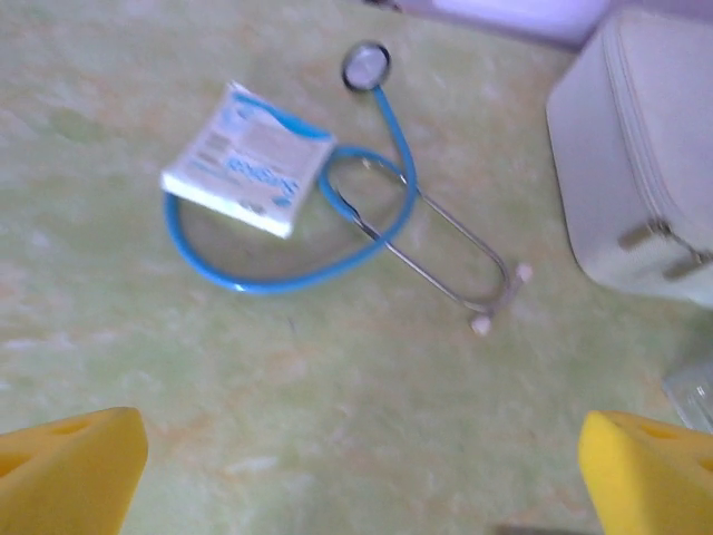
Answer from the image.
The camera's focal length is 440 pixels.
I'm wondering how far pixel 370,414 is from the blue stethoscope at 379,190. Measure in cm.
I get 17.2 cm.
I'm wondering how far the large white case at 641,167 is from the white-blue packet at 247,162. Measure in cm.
I get 27.8 cm.
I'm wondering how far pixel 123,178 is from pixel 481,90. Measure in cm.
I get 32.8 cm.
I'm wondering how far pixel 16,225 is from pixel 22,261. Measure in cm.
I get 2.8 cm.
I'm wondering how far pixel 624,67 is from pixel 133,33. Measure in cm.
I get 40.5 cm.
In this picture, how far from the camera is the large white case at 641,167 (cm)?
About 29.7 cm.
